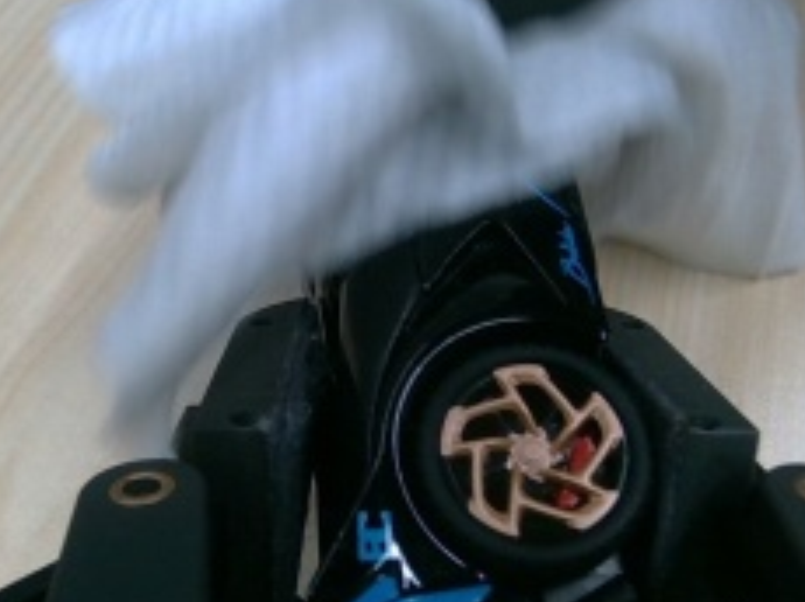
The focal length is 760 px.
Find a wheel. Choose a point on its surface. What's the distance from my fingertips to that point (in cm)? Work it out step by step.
Where the fingertips would meet: pixel (435, 362), depth ≈ 11.4 cm
Wheel: pixel (523, 456), depth ≈ 7.4 cm
Ahead = object depth − fingertip depth = 7.4 − 11.4 = -4.0 cm
Right of the fingertips ≈ 0.5 cm
Down from the fingertips ≈ 0.7 cm
Distance = √(ahead² + right² + down²) = √((-4.0)² + 0.5² + 0.7²) = 4.1 cm
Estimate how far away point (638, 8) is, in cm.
9.9
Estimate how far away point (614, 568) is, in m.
0.072
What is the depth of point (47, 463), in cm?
14.4
